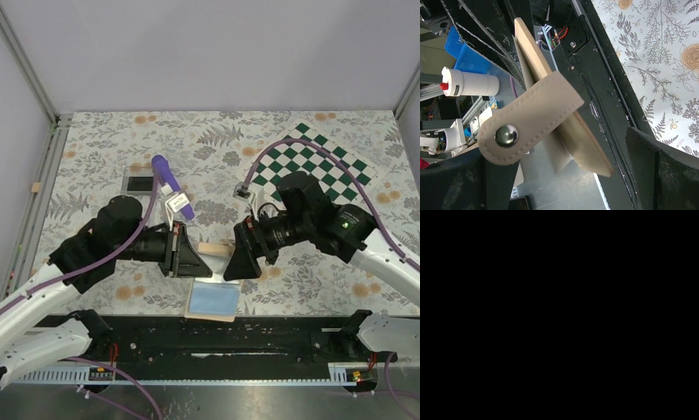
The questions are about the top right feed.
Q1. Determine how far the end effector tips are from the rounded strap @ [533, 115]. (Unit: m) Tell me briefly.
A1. The distance separating the rounded strap @ [533, 115] from the fingertips is 0.071 metres.

